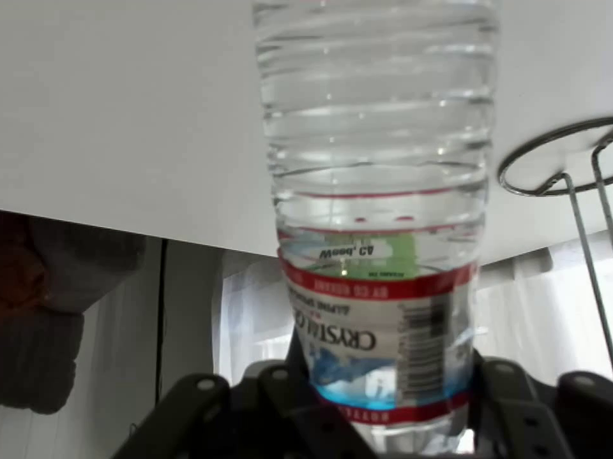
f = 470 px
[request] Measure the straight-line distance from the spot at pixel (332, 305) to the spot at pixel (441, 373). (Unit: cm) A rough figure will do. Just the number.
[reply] 3
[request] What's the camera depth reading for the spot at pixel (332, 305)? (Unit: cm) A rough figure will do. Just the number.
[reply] 11
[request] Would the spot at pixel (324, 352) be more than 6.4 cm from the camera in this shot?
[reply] yes
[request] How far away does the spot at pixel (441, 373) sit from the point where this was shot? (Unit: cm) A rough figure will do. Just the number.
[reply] 11
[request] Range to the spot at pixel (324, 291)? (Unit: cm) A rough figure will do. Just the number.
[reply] 11
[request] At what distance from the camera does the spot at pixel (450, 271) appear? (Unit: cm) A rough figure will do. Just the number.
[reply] 11
